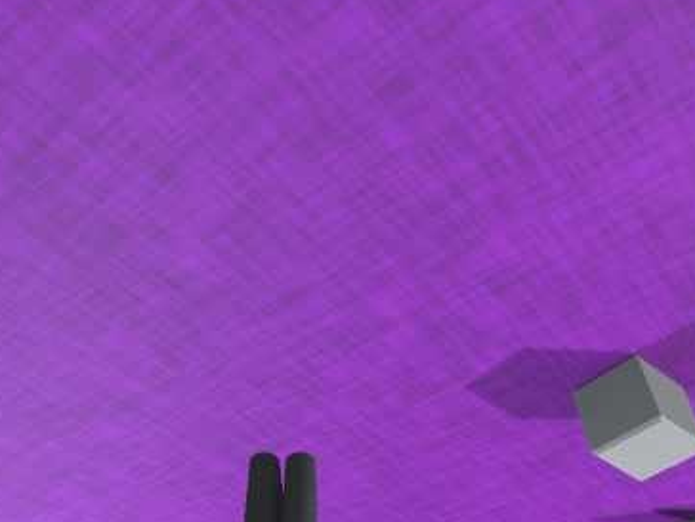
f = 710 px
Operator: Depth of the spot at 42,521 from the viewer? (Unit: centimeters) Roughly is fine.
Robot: 29 cm
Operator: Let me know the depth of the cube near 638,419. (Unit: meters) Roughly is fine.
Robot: 0.21 m
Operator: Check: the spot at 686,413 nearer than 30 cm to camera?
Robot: yes
